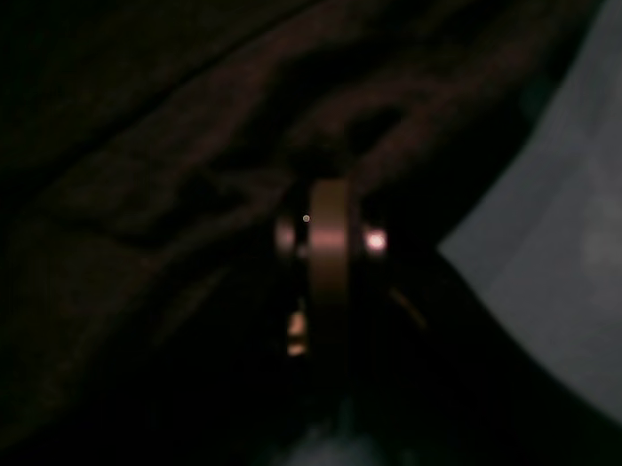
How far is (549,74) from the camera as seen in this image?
3.74 inches

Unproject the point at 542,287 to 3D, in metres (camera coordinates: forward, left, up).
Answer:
(0.093, -0.046, -0.011)

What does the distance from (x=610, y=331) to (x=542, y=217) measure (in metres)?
0.025

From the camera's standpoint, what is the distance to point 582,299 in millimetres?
90

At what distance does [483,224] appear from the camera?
3.88 inches

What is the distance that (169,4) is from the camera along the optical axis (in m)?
0.145

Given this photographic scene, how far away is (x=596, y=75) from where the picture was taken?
0.092m

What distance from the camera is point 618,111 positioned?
0.291ft

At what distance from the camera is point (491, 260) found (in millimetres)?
98

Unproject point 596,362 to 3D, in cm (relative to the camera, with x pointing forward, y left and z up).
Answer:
(8.8, -5.4, -2.5)

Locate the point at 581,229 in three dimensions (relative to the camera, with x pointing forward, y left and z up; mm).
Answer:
(90, -52, 1)

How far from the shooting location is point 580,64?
9.3 cm

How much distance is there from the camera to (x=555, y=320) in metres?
0.092

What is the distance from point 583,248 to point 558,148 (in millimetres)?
20
